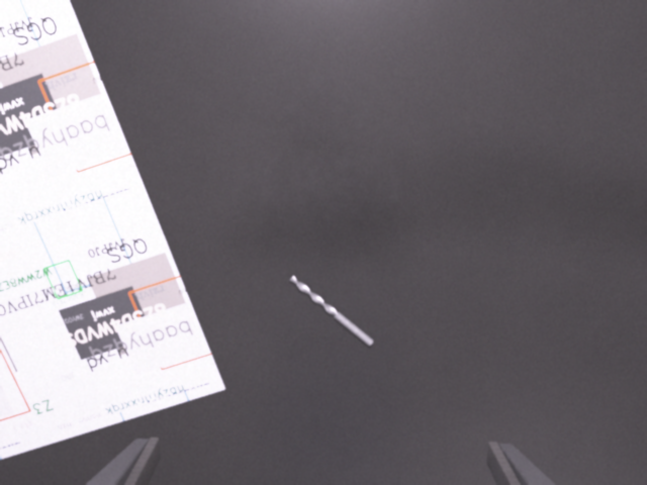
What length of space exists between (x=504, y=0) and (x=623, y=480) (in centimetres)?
23.6

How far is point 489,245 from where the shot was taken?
0.244 metres

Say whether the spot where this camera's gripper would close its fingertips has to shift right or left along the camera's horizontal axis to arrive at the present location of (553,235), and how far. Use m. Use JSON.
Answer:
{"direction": "right", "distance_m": 0.103}

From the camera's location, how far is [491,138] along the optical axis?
23.4cm

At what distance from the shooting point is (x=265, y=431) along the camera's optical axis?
263 millimetres

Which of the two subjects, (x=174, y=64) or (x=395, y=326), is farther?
(x=395, y=326)

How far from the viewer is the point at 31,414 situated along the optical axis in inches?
10.18

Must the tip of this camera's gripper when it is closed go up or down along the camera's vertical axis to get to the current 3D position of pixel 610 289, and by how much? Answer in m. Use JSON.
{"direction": "up", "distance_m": 0.033}

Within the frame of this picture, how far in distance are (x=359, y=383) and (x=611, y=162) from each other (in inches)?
5.92

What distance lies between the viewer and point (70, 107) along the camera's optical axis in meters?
0.229

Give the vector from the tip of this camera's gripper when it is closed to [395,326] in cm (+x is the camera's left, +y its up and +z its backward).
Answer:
(-3.3, 1.6, -10.9)

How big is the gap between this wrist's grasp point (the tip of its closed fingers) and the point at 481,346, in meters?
0.134

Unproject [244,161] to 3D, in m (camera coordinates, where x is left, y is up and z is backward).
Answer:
(0.034, 0.035, -0.235)

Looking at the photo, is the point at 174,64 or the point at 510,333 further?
the point at 510,333

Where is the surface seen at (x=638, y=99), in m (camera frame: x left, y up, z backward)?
(-0.134, 0.061, -0.231)

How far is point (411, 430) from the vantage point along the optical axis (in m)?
0.264

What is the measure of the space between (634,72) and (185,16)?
18.9 centimetres

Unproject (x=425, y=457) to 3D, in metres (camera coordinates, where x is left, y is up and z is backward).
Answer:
(-0.050, -0.105, -0.267)

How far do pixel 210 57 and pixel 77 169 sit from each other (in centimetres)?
7.5

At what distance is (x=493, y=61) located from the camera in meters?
0.227

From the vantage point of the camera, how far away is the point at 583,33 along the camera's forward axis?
0.740ft

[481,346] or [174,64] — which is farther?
[481,346]

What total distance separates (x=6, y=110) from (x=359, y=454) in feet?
0.730

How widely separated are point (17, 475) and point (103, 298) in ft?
0.339

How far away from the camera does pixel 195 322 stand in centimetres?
25.0
